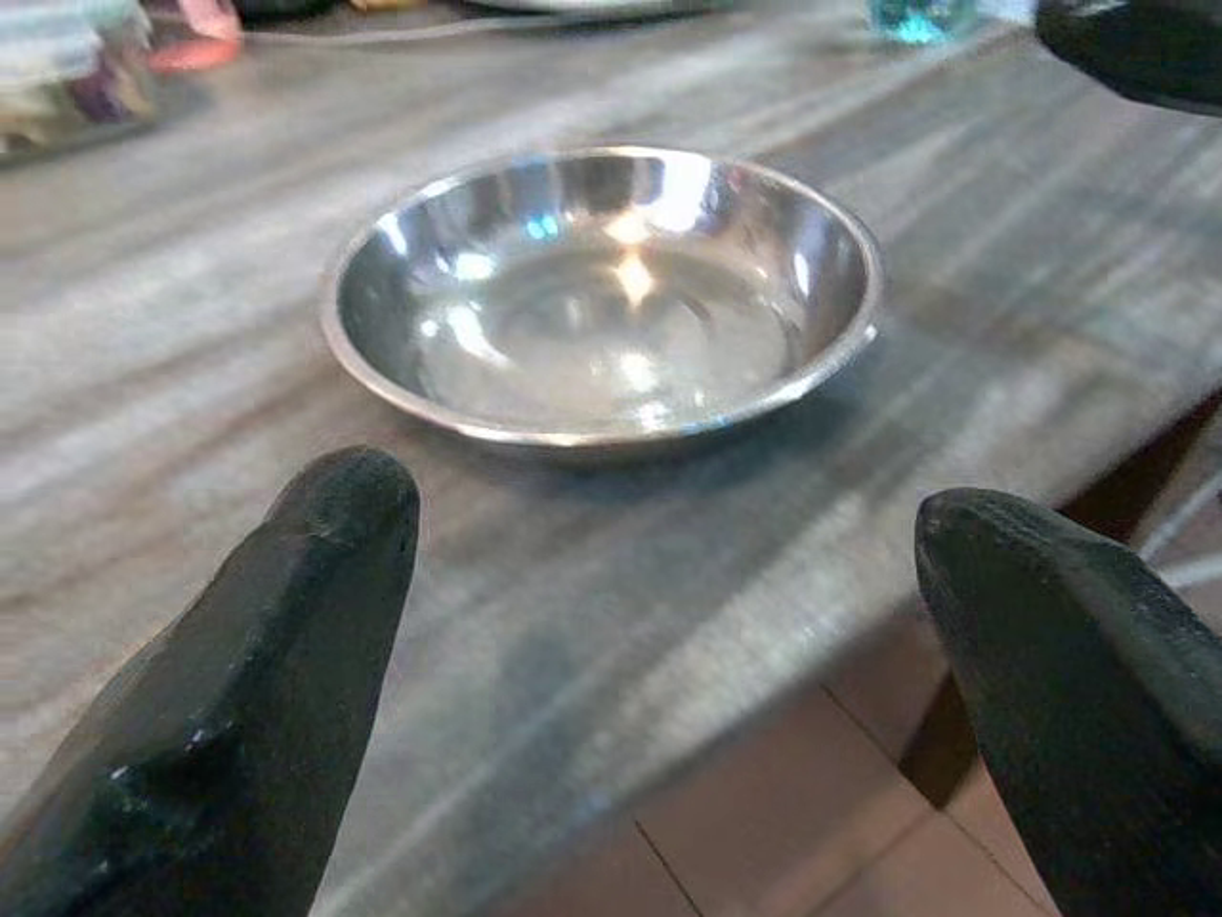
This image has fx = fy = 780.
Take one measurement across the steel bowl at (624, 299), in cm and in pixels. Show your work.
Real size ≈ 14.7 cm
Edges: (326, 334), (882, 270)
Apparent size = √((882 - 326)² + (334 - 270)²) = 560 px
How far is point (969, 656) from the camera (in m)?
0.09
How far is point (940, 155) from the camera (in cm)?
30.9
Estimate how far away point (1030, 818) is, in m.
0.08
